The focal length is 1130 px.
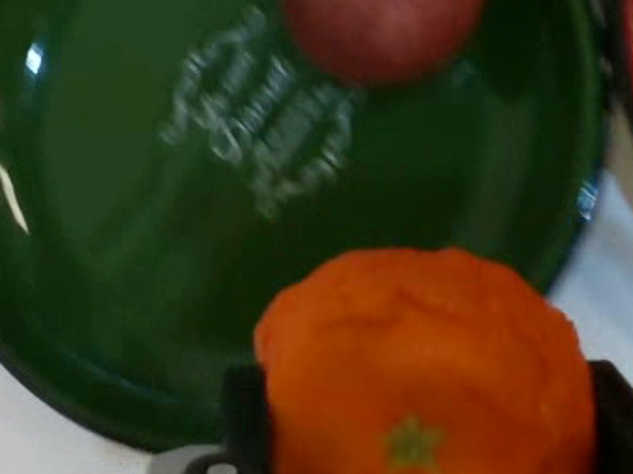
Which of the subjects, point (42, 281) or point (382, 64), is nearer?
point (382, 64)

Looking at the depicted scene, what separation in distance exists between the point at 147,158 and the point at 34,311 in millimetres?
65

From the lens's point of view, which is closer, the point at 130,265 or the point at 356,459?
the point at 356,459

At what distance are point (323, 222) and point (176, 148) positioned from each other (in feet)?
0.18

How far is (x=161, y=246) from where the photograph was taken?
385 mm

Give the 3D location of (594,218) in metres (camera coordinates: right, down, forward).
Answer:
(0.085, -0.006, 0.360)

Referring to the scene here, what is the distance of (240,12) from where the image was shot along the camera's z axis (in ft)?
1.24

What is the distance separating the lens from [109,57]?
0.39m

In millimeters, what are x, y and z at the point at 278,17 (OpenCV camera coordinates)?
(-13, -73, 377)

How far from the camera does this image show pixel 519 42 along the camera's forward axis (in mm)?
356

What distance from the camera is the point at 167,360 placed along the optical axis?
381 millimetres

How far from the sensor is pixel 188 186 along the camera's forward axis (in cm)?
38.3

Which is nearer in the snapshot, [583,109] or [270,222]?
[583,109]

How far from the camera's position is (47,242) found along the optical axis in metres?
0.39

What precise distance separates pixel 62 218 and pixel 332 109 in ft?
0.33

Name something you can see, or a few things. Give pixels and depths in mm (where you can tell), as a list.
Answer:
- orange fruit (429,409)
- dark green plate (79,186): 389 mm

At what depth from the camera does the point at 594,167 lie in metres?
0.34

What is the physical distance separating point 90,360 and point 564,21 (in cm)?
18.7
